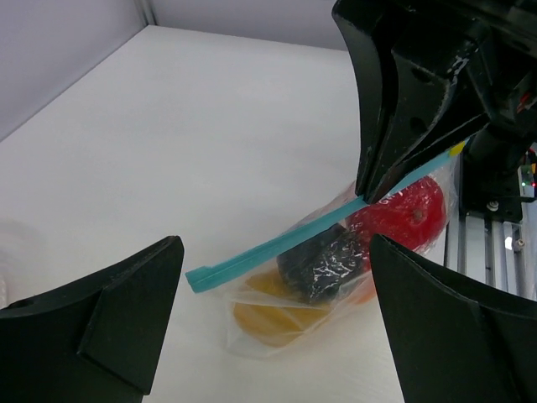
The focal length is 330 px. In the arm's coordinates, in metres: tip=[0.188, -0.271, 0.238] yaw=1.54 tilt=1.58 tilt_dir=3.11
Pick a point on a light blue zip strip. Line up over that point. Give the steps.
Light blue zip strip: at (204, 279)
Going straight down, the gripper lands at: (290, 368)
Gap right in the picture ≈ -0.034 m
Gap up in the picture ≈ -0.010 m (measured in the arm's xy plane; from this camera angle, the point appears above the landing spot)
Picture right, in the arm's axes = (cos(yaw), sin(yaw)) = (cos(1.54), sin(1.54)) = (0.031, 1.000)
Picture up, in the arm's axes = (-sin(yaw), cos(yaw)) = (-1.000, 0.031)
Move = gap right * picture right + gap up * picture up = -0.034 * (0.031, 1.000) + (-0.010) * (-1.000, 0.031) = (0.009, -0.034) m
New position = tip + move = (0.188, -0.271) + (0.009, -0.034) = (0.197, -0.305) m
Length of the move = sqrt(0.009^2 + (-0.034)^2) = 0.035 m
Lined up already (within 0.02 m)? 0.035 >= 0.02, so no
